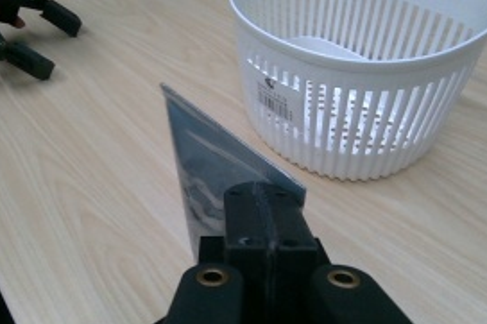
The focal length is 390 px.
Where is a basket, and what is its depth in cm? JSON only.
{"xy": [362, 38], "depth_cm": 30.0}
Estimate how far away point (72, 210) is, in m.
0.283
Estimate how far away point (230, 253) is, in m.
0.077
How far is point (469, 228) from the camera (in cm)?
23.8
